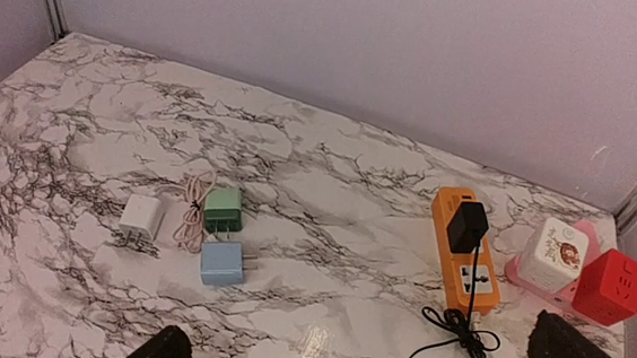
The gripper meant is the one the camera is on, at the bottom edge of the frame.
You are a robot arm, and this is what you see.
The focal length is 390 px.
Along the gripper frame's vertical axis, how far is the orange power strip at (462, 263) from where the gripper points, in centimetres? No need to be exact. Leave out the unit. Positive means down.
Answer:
+19
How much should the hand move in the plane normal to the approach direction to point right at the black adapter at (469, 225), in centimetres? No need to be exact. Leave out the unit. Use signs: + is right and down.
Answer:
(+12, +14)
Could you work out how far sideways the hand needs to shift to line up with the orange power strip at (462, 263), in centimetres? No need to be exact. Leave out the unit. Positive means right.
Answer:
+12
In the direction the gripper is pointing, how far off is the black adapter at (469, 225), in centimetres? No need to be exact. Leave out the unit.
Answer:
24
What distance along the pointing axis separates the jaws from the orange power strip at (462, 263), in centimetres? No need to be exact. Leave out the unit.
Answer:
24
